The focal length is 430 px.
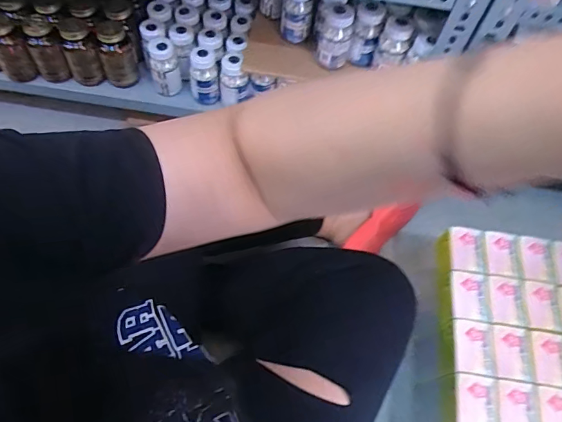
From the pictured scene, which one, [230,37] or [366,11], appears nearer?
[366,11]

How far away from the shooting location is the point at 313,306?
563mm

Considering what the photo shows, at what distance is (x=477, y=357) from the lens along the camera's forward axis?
1.908ft

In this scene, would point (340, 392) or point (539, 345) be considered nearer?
point (340, 392)

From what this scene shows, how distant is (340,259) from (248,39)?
444 mm

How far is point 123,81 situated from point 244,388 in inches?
22.92

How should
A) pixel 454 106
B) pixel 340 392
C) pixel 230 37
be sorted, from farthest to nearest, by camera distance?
pixel 230 37 → pixel 340 392 → pixel 454 106

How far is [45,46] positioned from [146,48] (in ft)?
0.559

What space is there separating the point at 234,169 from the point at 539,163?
0.549 ft

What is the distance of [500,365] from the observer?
0.579 metres

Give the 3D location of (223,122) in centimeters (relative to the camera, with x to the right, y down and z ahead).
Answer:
(-3.7, -5.7, 27.8)

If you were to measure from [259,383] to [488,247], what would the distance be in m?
0.392

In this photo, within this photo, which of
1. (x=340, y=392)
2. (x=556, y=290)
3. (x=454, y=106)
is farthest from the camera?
(x=556, y=290)

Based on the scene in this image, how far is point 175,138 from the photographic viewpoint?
0.915 ft

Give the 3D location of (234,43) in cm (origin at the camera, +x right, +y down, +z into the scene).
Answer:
(-8.3, -29.4, 76.6)

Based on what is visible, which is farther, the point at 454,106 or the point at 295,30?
the point at 295,30

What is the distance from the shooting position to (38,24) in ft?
2.425

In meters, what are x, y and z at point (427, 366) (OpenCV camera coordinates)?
(0.235, 0.248, 0.695)

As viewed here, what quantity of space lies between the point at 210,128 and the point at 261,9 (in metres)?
0.562

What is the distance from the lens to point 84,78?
80.2 centimetres

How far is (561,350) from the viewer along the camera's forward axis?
0.591 metres

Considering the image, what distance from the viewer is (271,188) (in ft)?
0.888

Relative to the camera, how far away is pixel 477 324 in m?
0.603
